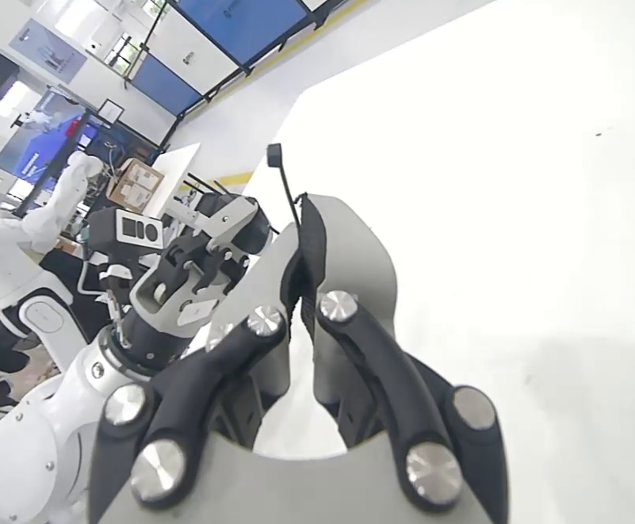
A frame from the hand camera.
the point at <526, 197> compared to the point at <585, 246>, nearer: The point at <585, 246>
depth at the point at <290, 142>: 63.5 cm
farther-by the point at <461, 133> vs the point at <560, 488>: 15.1 cm
